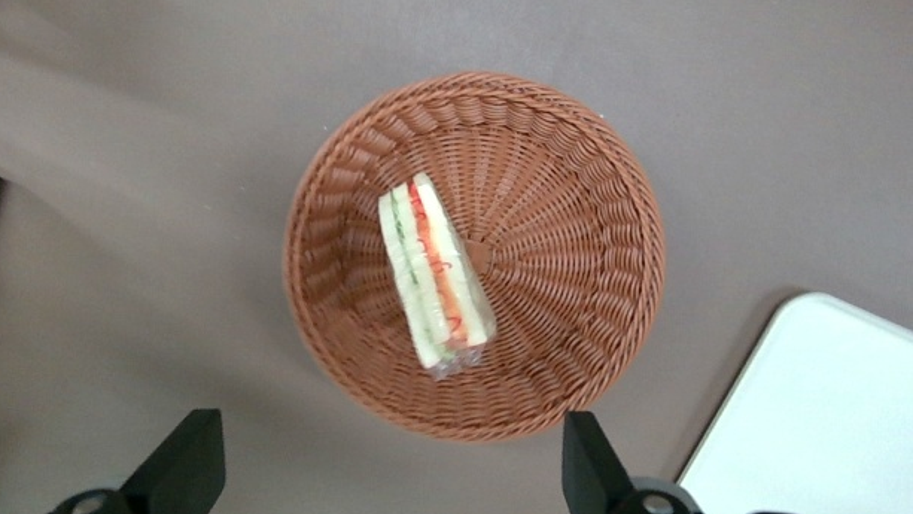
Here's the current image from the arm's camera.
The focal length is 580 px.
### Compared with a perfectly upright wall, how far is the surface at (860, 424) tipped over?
around 90°

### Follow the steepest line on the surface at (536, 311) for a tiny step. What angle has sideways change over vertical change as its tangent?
around 86°

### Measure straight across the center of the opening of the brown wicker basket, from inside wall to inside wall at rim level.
around 27 cm

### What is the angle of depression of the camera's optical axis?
around 77°

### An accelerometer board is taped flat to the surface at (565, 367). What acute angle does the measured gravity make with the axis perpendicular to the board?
around 57°

